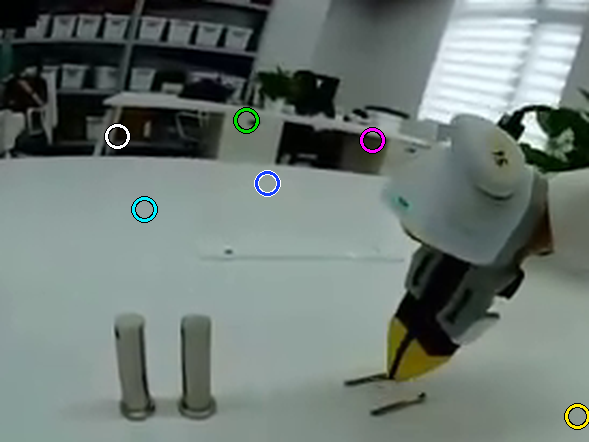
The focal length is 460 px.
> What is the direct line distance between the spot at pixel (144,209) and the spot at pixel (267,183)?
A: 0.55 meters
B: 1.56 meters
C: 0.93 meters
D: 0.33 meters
D
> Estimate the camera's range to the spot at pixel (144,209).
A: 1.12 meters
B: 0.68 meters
B
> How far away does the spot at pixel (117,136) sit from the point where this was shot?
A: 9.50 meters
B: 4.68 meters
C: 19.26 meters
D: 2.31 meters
B
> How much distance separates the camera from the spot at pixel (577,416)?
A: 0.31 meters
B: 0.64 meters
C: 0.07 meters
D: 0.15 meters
A
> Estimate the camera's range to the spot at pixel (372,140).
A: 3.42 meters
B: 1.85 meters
A
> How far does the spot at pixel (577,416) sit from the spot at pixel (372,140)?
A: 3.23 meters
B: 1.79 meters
A
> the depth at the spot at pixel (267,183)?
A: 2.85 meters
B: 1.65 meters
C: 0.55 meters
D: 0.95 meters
D
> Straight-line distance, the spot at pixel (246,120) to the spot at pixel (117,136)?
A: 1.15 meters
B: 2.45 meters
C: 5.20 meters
B
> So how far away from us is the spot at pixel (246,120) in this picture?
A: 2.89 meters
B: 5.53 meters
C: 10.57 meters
A
